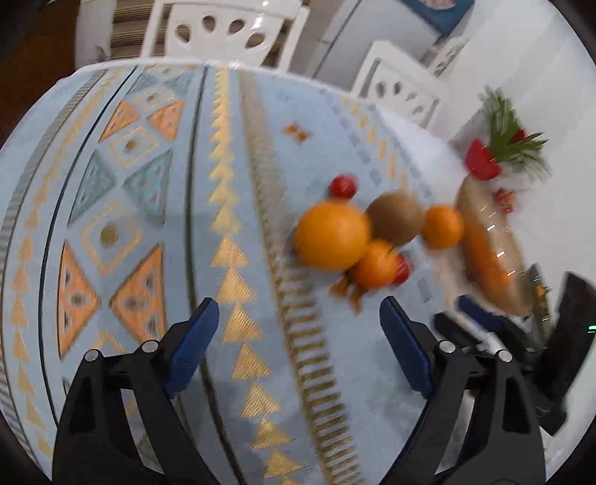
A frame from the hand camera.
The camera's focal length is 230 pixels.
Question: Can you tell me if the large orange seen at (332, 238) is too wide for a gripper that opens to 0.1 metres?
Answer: no

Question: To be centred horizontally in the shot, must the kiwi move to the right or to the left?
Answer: left

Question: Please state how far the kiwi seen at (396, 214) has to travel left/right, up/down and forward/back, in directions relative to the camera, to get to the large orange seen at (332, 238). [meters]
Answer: left: 0.066 metres, then down: 0.022 metres, then back: 0.043 metres

